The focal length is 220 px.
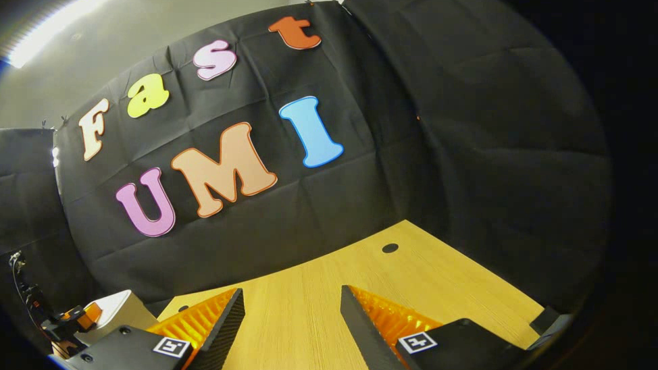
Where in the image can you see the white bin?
[119,309]

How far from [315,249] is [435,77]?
1100 millimetres

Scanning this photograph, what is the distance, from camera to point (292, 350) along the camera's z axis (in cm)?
40.8

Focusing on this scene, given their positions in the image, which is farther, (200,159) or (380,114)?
(380,114)

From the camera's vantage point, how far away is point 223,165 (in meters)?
0.910

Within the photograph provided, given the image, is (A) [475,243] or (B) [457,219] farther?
(B) [457,219]

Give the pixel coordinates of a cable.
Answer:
[15,285]

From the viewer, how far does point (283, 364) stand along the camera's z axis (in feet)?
1.166

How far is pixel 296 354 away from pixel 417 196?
3.242 ft

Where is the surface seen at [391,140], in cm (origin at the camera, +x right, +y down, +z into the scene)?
(31.9, -25.6, 107.8)

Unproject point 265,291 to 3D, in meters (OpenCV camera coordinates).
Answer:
(-0.246, 0.488, 0.780)

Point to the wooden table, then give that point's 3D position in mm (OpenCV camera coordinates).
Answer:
(305,353), at (-32, 456, 388)

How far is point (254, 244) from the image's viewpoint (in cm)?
93.5

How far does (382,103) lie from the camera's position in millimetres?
1075

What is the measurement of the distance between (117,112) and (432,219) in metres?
1.935

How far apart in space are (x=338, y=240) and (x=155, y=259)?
3.092ft

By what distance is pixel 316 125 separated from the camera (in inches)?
39.88

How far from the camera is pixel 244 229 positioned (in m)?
0.925

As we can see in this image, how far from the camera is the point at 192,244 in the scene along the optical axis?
0.864 metres
